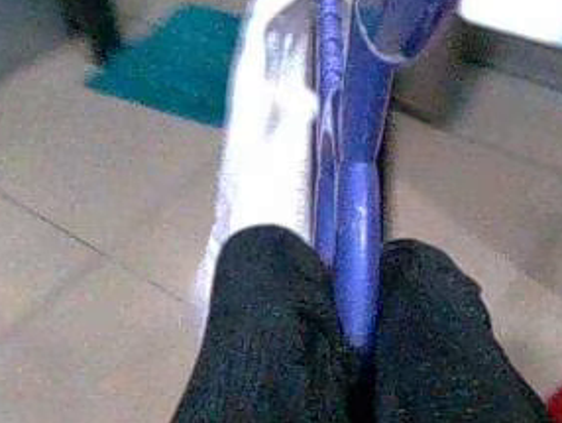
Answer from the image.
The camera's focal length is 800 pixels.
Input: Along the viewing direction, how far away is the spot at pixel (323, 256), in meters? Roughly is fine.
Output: Its depth is about 0.10 m.
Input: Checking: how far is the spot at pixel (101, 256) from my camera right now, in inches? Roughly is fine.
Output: I'd say 46 in.
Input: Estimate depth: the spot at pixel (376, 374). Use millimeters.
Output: About 77 mm.
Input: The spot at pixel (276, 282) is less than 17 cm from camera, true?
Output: yes
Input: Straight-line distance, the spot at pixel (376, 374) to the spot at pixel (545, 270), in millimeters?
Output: Roughly 1046 mm.
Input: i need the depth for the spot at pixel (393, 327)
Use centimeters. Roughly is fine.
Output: Approximately 8 cm.
